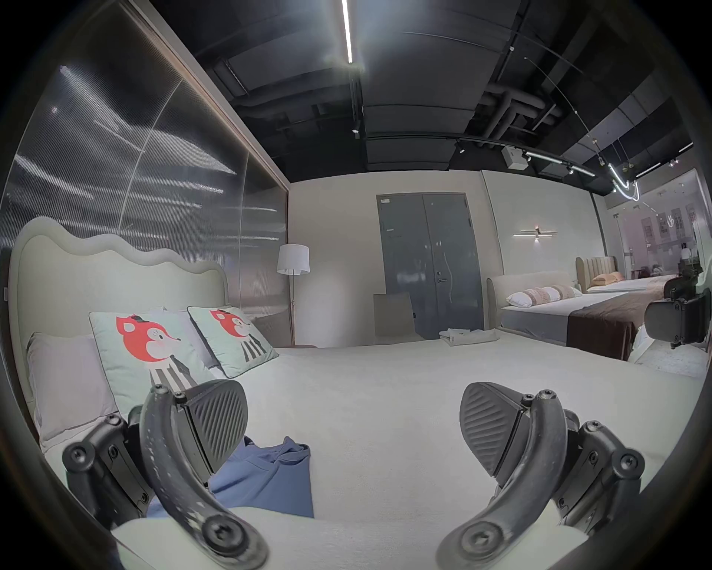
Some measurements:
Query: Camera distance of the surface at column 173, row 235 (feet)? Digits only.
Result: 3.2
Query: distance from camera to the surface at column 442, row 153 (feet)? Digits only.
Result: 8.4
Query: how far away is the surface at column 173, row 235 from the surface at column 226, row 183
[feet] Digits only.
Result: 2.8
Query: Work out whether the surface at column 495, row 125 or the surface at column 226, row 183 is the more distant one.
Result: surface at column 495, row 125
Query: need distance the surface at column 495, row 125 to the surface at column 376, row 390
[feet] Digits only.
Result: 14.1
Query: The surface at column 442, row 153 from the surface at column 350, row 213, distance (feet)? Digits only.
Result: 5.5
Query: Of the surface at column 376, row 390 and the surface at column 350, row 213, which lies nearer to the camera?
Result: surface at column 376, row 390
